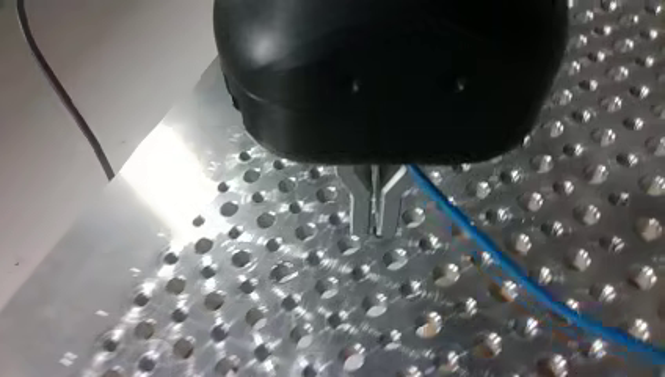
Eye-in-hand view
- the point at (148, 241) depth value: 21.5 centimetres
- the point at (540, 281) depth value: 16.7 centimetres
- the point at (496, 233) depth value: 18.3 centimetres
